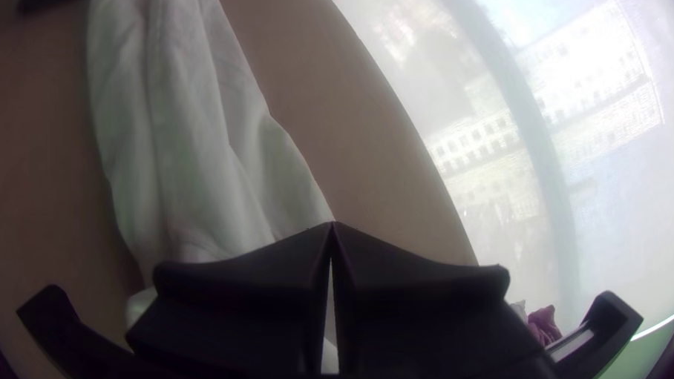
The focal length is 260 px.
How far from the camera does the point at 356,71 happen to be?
32.1 centimetres

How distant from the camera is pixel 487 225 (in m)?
0.47

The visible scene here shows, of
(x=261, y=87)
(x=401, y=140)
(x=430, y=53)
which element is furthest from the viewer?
(x=430, y=53)

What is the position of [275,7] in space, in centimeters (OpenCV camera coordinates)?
(-8.1, -23.4, 26.1)

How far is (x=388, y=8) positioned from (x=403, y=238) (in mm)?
439

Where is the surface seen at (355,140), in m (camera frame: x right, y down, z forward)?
(0.020, -0.054, 0.279)

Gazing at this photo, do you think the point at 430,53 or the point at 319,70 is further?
the point at 430,53

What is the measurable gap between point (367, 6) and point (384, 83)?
23.0cm

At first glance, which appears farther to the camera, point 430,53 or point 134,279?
point 430,53

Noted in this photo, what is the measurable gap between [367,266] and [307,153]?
0.19 m

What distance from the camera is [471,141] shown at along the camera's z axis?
17.21 inches

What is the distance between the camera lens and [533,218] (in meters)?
0.41

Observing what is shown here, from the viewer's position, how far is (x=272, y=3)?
26.1cm

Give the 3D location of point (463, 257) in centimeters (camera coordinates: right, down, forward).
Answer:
(20.0, 11.3, 36.2)

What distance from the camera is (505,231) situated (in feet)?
1.50

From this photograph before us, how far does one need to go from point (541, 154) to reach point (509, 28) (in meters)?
0.25

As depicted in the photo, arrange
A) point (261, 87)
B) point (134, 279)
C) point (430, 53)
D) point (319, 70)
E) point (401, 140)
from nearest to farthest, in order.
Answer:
point (134, 279)
point (261, 87)
point (319, 70)
point (401, 140)
point (430, 53)

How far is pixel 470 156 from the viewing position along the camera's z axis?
449 millimetres

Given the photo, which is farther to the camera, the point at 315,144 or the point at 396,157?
the point at 396,157

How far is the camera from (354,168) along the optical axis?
0.875ft

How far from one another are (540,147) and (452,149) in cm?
18.9

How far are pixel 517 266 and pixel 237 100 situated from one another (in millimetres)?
622

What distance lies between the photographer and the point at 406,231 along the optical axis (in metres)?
0.29
